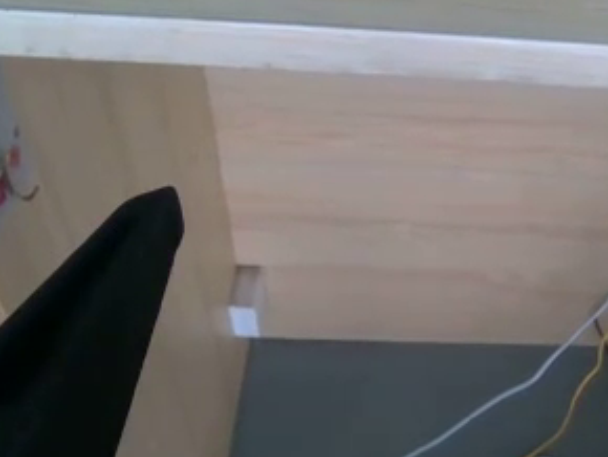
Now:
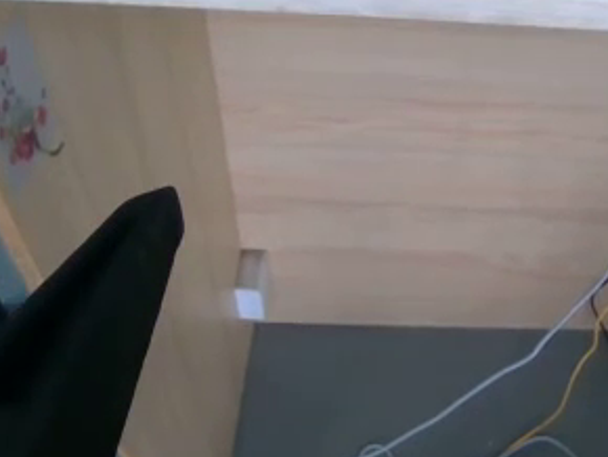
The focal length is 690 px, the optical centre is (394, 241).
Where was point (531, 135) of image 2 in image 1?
[535, 152]
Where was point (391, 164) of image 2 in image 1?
[390, 181]
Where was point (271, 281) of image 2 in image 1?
[267, 298]
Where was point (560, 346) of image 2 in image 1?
[564, 366]
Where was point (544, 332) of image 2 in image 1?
[549, 350]
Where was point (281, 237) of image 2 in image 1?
[278, 254]
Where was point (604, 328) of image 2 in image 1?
out of view
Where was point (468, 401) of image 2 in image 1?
[468, 420]
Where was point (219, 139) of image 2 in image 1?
[212, 156]
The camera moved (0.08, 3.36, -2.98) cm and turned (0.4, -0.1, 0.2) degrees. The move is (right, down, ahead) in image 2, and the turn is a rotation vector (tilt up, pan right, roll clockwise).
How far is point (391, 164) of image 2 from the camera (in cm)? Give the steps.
In image 1: (390, 181)
Lens distortion: small
With the camera's turn undone = (390, 181) rotated by (-0.4, 0.1, -0.2) degrees = (391, 186)
Parallax in y = 186 - 164 = 22 px
Pixels from centre = 186 - 241 = -55 px
Depth = (focal length * move down - pixels from centre * move ahead) / parallax = (690 * 3.36 - (-55) * (-2.98)) / 22 = (2318.4 - 163.9) / 22 = 2154.5 / 22 = 97.9 cm
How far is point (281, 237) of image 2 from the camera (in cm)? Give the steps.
In image 1: (278, 254)
Lens distortion: small
With the camera's turn undone = (278, 254) rotated by (-0.4, 0.1, -0.2) degrees = (279, 259)
Parallax in y = 259 - 237 = 22 px
Pixels from centre = 259 - 241 = 18 px
Depth = (focal length * move down - pixels from centre * move ahead) / parallax = (690 * 3.36 - 18 * (-2.98)) / 22 = (2318.4 - (-53.64)) / 22 = 2372.04 / 22 = 107.8 cm
